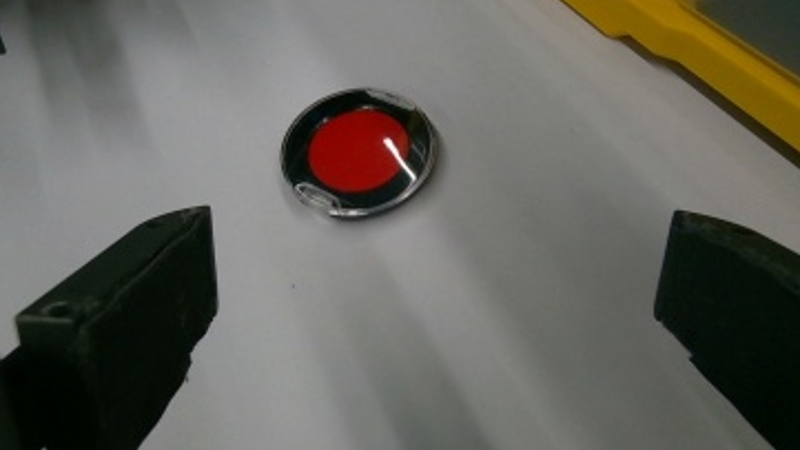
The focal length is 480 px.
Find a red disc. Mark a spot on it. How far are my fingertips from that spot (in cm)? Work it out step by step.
Where the fingertips would meet: pixel (424, 225), depth ≈ 11.2 cm
Red disc: pixel (360, 147), depth ≈ 19.2 cm
Forward = object depth − fingertip depth = 19.2 − 11.2 = 8.0 cm
Right of the fingertips ≈ -1.9 cm
Down from the fingertips ≈ -2.5 cm
Straight-line distance = √(forward² + right² + down²) = √(8.0² + (-1.9)² + (-2.5)²) = 8.6 cm
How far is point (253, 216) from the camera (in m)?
0.189
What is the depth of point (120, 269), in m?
0.067
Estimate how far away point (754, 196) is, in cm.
17.2
